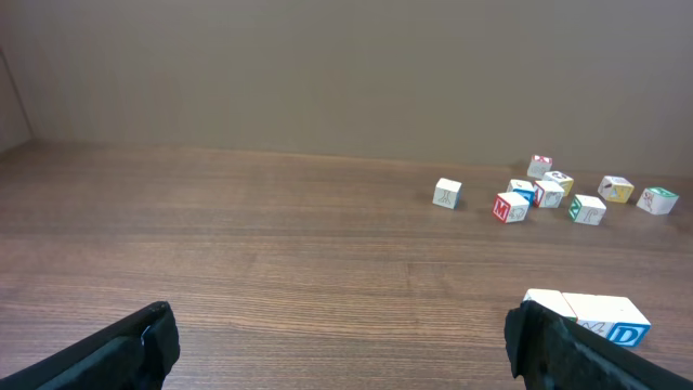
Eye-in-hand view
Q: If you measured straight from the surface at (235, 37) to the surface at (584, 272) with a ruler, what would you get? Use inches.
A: Just about 22.5 inches.
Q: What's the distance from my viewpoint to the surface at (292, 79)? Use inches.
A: Close to 22.6 inches.
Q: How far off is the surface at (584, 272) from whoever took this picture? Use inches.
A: Roughly 15.2 inches from the viewpoint.
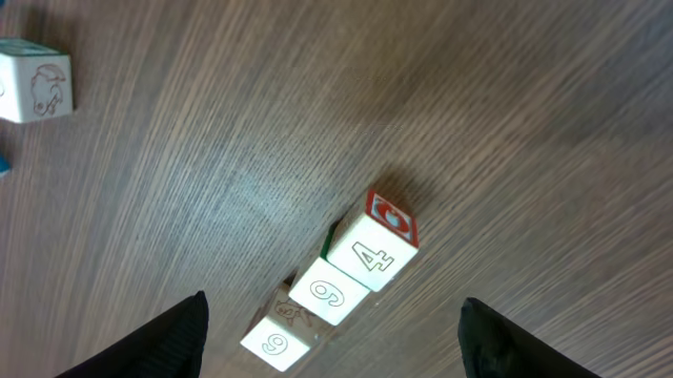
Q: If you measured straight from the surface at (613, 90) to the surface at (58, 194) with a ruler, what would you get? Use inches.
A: Just about 11.8 inches.
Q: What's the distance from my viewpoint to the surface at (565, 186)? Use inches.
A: Close to 6.1 inches.
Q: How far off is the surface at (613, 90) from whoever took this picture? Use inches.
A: Roughly 5.4 inches from the viewpoint.
